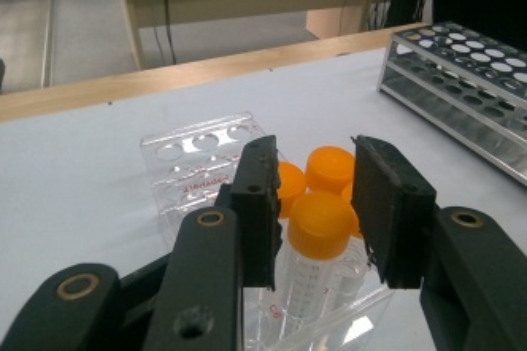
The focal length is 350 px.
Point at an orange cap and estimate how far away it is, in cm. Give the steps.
Position in the image: (321, 215)
Edges: (309, 257), (330, 194)
Apparent size = √((330 − 309)² + (257 − 194)²) = 66 px
Real size ≈ 2.0 cm
Depth = focal length × real size ÷ apparent size = 350 × 2.0 ÷ 66 = 10.6 cm
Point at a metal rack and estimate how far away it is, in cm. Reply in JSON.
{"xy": [484, 113], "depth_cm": 31.5}
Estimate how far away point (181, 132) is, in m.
0.23
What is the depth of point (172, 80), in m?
0.46
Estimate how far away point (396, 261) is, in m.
0.08
